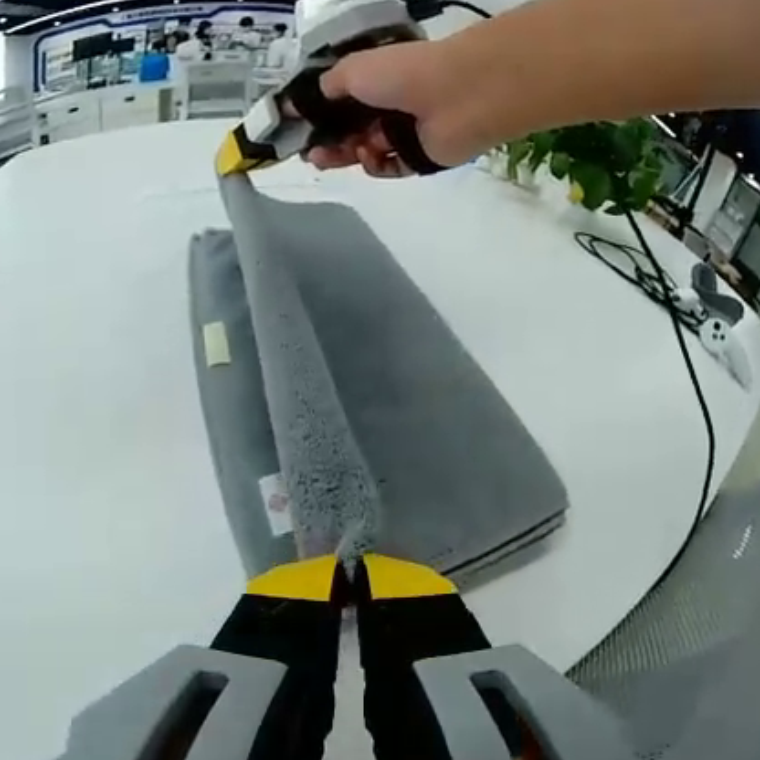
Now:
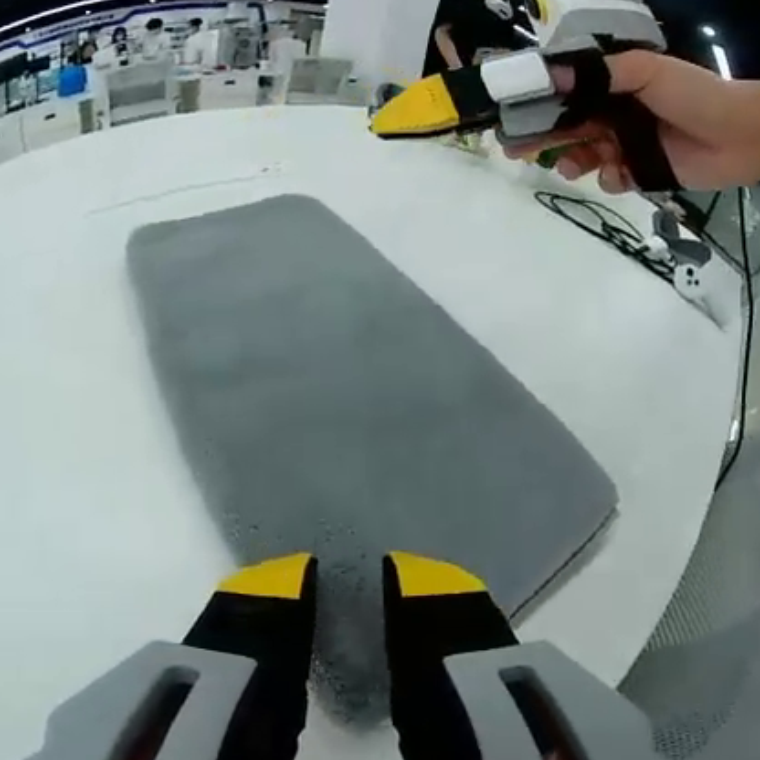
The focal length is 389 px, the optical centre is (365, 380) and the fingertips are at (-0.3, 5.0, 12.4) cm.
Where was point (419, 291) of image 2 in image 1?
[428, 302]
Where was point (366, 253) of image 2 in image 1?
[386, 262]
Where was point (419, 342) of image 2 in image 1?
[414, 344]
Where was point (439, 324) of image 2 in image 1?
[437, 334]
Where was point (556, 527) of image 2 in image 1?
[496, 512]
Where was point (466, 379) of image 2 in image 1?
[448, 381]
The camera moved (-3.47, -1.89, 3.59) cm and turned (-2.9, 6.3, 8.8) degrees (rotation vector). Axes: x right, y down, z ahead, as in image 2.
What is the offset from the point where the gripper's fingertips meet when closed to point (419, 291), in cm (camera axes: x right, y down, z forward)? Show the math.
In image 1: (428, 302)
Lens distortion: small
With the camera's turn undone = (428, 302) rotated by (2.9, -6.3, -8.8) degrees = (371, 277)
Parallax in x = 371 − 419 = -48 px
Pixels from centre = 371 − 365 = 6 px
Depth = (focal length × move right − pixels from centre × move ahead) ÷ parallax = (389 × (-3.47) − 6 × 3.59) ÷ (-48) = (-1349.83 − 21.54) ÷ (-48) = -1371.37 ÷ (-48) = 28.6 cm
Right of the camera ≈ 4.1 cm
Down from the camera ≈ -6.7 cm
Offset = (right, down, depth) − fingertips = (4.1, -6.7, 28.6) − (-0.3, 5.0, 12.4) = (4.4, -11.7, 16.2) cm
Between the fingers? no
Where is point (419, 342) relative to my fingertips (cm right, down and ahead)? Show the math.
In image 1: (414, 344)
Lens distortion: small
With the camera's turn undone = (414, 344) rotated by (2.9, -6.3, -8.8) degrees = (364, 321)
Parallax in x = 364 − 419 = -55 px
Pixels from centre = 364 − 365 = -1 px
Depth = (focal length × move right − pixels from centre × move ahead) ÷ parallax = (389 × (-3.47) − (-1) × 3.59) ÷ (-55) = (-1349.83 − (-3.59)) ÷ (-55) = -1346.24 ÷ (-55) = 24.5 cm
Right of the camera = (x − centre x) × depth ÷ focal length = (419 − 365) × 24.5 ÷ 389 = 3.4 cm
Down from the camera = (y − centre y) × depth ÷ focal length = (342 − 380) × 24.5 ÷ 389 = -2.4 cm
Offset = (right, down, depth) − fingertips = (3.4, -2.4, 24.5) − (-0.3, 5.0, 12.4) = (3.7, -7.4, 12.1) cm
Between the fingers? no
